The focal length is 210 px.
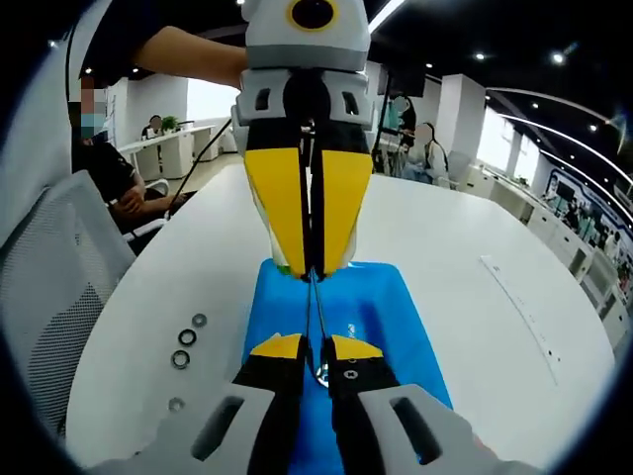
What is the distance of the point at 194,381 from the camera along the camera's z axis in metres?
0.116

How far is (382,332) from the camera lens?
17.1 centimetres

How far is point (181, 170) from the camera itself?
260.3cm

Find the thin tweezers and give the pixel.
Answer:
(320, 310)

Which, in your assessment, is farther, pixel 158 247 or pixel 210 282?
pixel 158 247

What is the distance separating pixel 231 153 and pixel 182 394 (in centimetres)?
468.3

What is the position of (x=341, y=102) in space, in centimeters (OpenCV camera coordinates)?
(1.3, -7.6, 9.5)

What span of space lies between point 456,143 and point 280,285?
13.804ft

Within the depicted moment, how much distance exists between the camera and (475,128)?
271.5 cm

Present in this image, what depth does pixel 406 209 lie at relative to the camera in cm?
44.5

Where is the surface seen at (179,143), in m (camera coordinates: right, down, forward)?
(-2.085, -1.465, 2.372)

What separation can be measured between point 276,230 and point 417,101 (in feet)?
15.775

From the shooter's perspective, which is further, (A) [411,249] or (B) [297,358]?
(A) [411,249]

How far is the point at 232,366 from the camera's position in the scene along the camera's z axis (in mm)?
136

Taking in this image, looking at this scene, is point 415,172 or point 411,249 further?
point 415,172

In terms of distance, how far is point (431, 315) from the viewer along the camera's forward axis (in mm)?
200

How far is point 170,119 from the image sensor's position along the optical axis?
2355 millimetres

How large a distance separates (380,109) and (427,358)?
1982 millimetres
